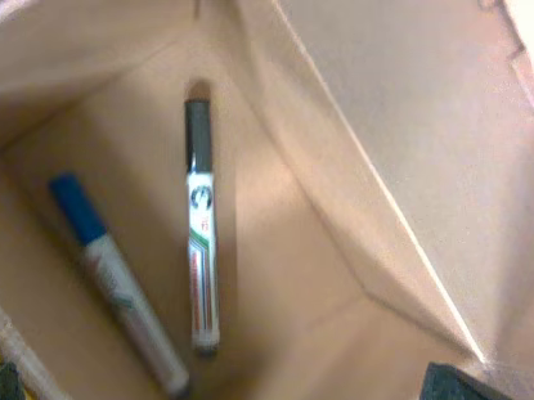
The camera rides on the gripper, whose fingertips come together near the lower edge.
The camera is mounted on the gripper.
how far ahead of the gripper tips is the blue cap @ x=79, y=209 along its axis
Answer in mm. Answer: Around 130 mm forward.
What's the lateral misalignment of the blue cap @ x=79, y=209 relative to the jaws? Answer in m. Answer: 0.078 m left or so.
